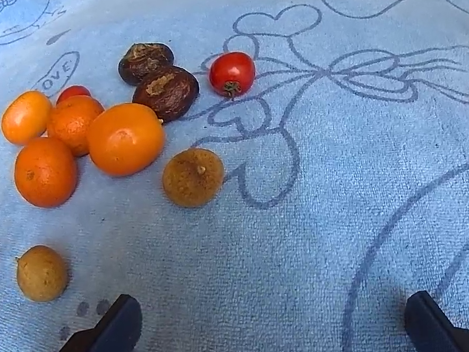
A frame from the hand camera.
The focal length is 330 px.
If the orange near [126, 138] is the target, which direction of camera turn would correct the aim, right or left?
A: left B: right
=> A
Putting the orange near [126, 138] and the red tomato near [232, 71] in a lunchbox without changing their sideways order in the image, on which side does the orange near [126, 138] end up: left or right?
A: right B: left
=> B
